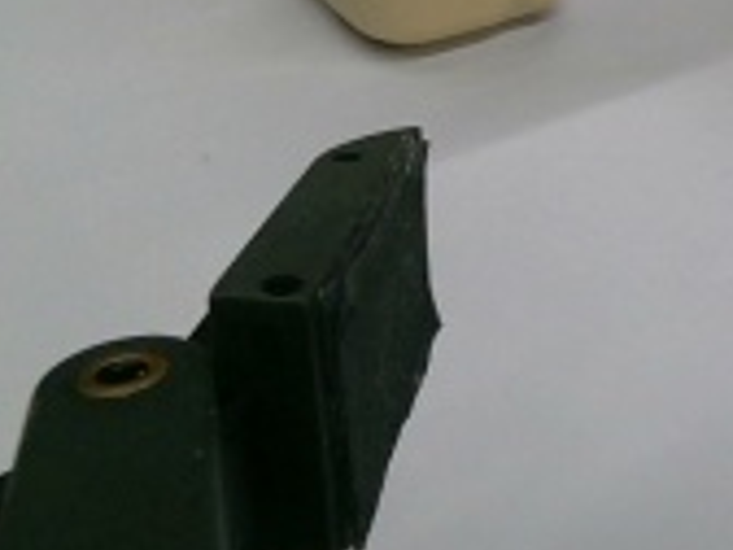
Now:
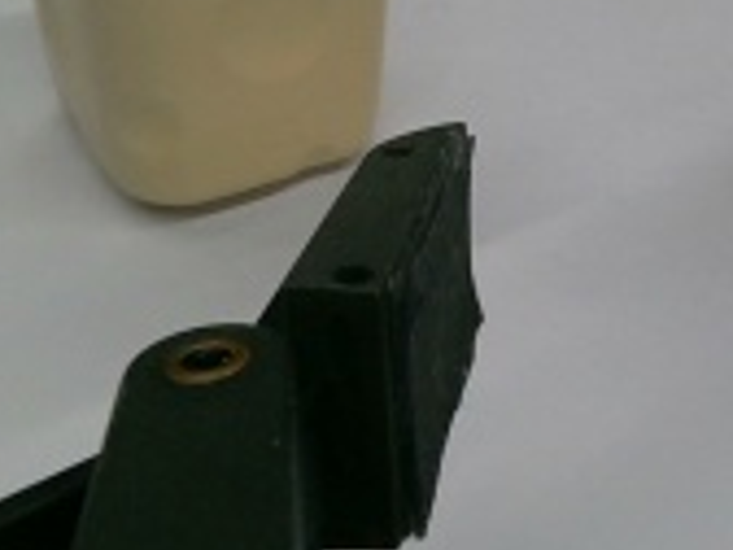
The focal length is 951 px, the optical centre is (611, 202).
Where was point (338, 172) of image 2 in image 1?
[533, 25]
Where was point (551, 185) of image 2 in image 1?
[721, 35]
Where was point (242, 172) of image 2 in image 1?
[461, 12]
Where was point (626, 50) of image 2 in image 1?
out of view
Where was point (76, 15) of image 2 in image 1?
out of view
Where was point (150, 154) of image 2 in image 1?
out of view
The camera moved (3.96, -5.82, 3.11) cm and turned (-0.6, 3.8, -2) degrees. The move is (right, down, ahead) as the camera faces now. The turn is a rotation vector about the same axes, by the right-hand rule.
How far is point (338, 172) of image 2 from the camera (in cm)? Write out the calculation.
Match in image 1: (533, 25)
Lens distortion: small
With the camera's turn undone = (533, 25) rotated by (0.6, -3.8, 2) degrees = (475, 10)
Shift in y = 10 - 172 = -162 px
Pixels from centre = 10 - 202 = -192 px
Depth = (focal length * move down - pixels from centre * move ahead) / shift = (951 * (-5.82) - (-192) * 3.11) / (-162) = (-5534.82 - (-597.12)) / (-162) = -4937.7 / (-162) = 30.5 cm
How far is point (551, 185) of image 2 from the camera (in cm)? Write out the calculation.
Match in image 1: (721, 35)
Lens distortion: small
With the camera's turn undone = (721, 35) rotated by (0.6, -3.8, 2) degrees = (664, 29)
Shift in y = 29 - 185 = -156 px
Pixels from centre = 29 - 202 = -173 px
Depth = (focal length * move down - pixels from centre * move ahead) / shift = (951 * (-5.82) - (-173) * 3.11) / (-156) = (-5534.82 - (-538.03)) / (-156) = -4996.79 / (-156) = 32.0 cm
